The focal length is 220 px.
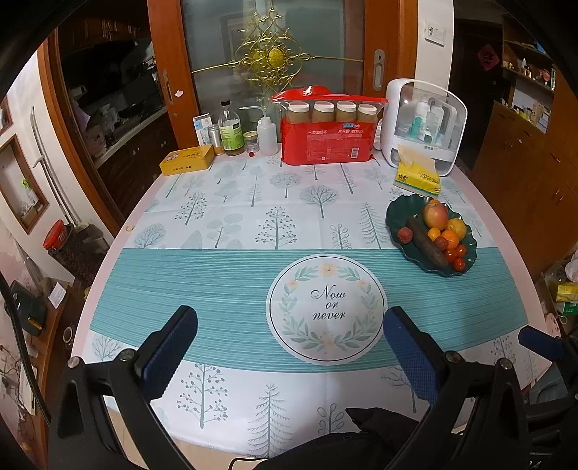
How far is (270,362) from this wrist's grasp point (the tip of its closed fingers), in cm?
21.8

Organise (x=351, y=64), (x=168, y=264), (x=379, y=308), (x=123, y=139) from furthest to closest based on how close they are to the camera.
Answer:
(x=123, y=139)
(x=351, y=64)
(x=168, y=264)
(x=379, y=308)

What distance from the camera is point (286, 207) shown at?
0.518m

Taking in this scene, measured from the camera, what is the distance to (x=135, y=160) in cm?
131.1

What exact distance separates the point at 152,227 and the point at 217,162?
32.7 centimetres

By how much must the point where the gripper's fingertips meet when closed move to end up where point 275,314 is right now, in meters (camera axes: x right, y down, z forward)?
(-0.019, 0.077, 0.218)

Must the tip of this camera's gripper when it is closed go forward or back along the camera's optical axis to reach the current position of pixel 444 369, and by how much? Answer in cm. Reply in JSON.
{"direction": "back", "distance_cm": 7.3}

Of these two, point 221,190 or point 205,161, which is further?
point 205,161

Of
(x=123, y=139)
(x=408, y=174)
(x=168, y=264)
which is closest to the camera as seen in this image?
(x=168, y=264)

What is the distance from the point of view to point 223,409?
24.8 centimetres

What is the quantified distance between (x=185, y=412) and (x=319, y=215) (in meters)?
0.469

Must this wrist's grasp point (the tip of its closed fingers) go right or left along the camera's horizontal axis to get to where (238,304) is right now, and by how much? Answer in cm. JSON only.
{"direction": "left", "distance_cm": 8.3}

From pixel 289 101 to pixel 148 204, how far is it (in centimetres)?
50.1

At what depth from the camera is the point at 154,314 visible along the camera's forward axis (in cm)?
34.8

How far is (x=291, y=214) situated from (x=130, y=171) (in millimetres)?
1459

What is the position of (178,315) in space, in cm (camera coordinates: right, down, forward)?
(-5.3, 3.4, 9.6)

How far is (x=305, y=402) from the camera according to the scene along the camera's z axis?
25.4cm

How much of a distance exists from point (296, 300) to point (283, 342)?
0.076 metres

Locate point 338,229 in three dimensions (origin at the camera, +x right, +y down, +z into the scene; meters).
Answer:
(0.108, -0.034, 0.465)

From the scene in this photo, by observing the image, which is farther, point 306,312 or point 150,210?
point 150,210

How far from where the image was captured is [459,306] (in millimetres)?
321

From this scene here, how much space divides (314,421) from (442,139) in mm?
781

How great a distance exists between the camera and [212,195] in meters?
0.571

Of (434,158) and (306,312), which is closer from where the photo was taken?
(306,312)

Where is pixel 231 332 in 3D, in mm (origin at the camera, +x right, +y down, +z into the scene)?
(-90, 139, 330)

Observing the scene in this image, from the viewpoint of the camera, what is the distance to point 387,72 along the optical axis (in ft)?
1.762

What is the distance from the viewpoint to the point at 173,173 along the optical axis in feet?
2.200
